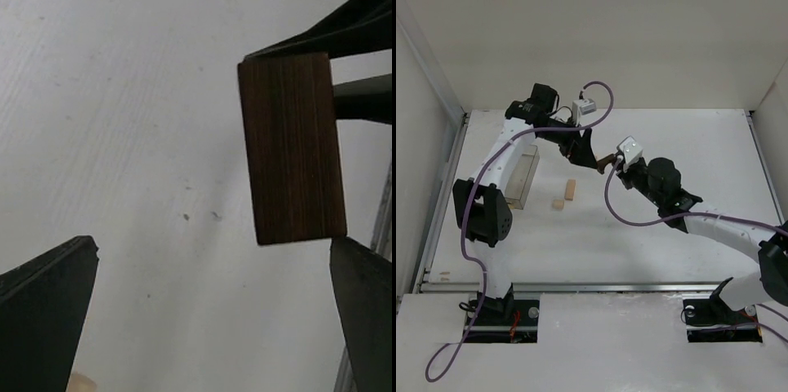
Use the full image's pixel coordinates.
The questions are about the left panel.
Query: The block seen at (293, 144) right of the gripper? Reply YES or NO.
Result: YES
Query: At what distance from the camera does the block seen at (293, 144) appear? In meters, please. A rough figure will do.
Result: 0.15 meters
